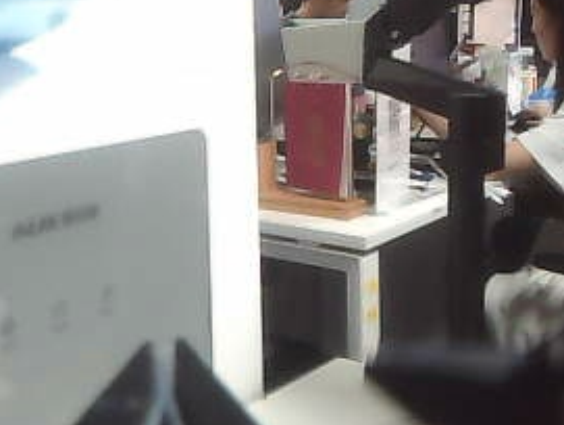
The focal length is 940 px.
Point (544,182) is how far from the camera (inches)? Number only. 83.9
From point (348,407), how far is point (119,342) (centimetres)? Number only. 51.9
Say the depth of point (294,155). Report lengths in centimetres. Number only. 179.4
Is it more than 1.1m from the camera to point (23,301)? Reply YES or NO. NO
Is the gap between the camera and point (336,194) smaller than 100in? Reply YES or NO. YES
